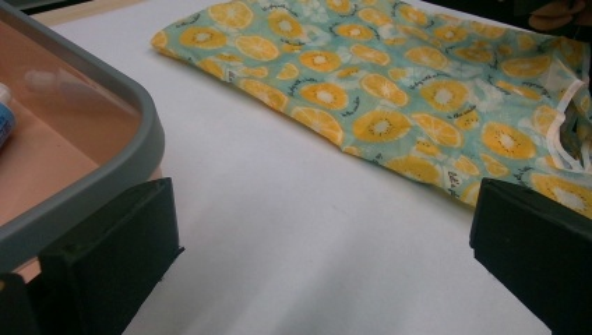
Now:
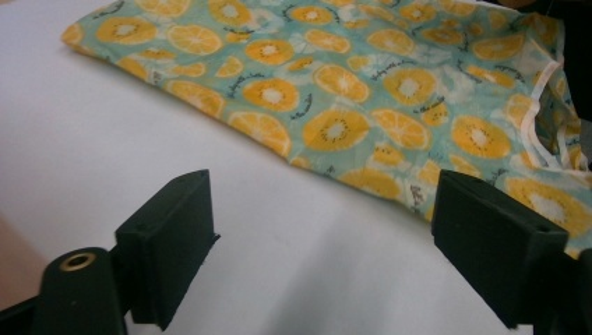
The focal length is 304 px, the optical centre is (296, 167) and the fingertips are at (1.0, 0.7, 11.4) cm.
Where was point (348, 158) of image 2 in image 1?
[394, 147]
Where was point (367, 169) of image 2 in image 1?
[411, 156]
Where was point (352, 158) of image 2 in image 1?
[397, 147]
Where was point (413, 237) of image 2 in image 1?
[449, 216]
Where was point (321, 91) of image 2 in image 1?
[367, 95]
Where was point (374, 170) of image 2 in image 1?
[417, 158]
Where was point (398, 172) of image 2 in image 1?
[437, 160]
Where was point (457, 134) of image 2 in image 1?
[487, 137]
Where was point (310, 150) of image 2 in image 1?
[360, 140]
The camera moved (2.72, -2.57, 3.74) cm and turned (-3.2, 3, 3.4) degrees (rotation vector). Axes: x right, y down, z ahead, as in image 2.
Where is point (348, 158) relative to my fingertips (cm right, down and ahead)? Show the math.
In image 1: (394, 147)
Lens distortion: small
Corrected for the turn = (394, 147) rotated by (3.2, -3, -3.4) degrees = (375, 125)
Parallax in y = 125 - 158 = -33 px
Pixels from centre = 125 - 167 = -42 px
Depth = (focal length · move down - pixels from centre · move ahead) / parallax = (304 · (-2.57) - (-42) · 3.74) / (-33) = (-781.28 - (-157.08)) / (-33) = -624.2 / (-33) = 18.9 cm
Right of the camera = (x - centre x) · depth / focal length = (348 - 296) · 18.9 / 304 = 3.2 cm
Down from the camera = (y - centre y) · depth / focal length = (158 - 167) · 18.9 / 304 = -0.6 cm
Offset = (right, down, depth) - fingertips = (3.2, -0.6, 18.9) - (1.0, 0.7, 11.4) = (2.2, -1.3, 7.5) cm
Between the fingers? no
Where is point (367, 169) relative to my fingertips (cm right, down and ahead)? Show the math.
In image 1: (411, 156)
Lens distortion: small
Corrected for the turn = (411, 156) rotated by (3.2, -3, -3.4) degrees = (392, 133)
Parallax in y = 133 - 169 = -36 px
Pixels from centre = 133 - 167 = -34 px
Depth = (focal length · move down - pixels from centre · move ahead) / parallax = (304 · (-2.57) - (-34) · 3.74) / (-36) = (-781.28 - (-127.16)) / (-36) = -654.12 / (-36) = 18.2 cm
Right of the camera = (x - centre x) · depth / focal length = (367 - 296) · 18.2 / 304 = 4.3 cm
Down from the camera = (y - centre y) · depth / focal length = (169 - 167) · 18.2 / 304 = 0.1 cm
Offset = (right, down, depth) - fingertips = (4.3, 0.1, 18.2) - (1.0, 0.7, 11.4) = (3.3, -0.6, 6.8) cm
Between the fingers? no
